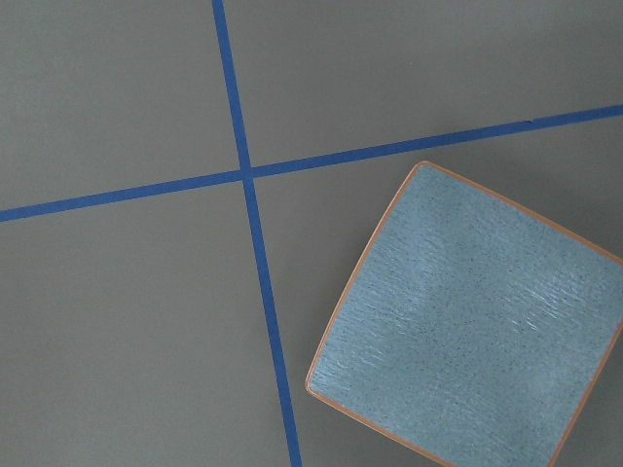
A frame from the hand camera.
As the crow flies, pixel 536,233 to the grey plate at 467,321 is 9.0 cm.
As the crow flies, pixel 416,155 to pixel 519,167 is 9.8 cm.
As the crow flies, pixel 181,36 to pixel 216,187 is 14.6 cm.
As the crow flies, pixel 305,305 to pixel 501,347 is 17.2 cm.
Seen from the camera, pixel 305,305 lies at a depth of 42.3 cm.
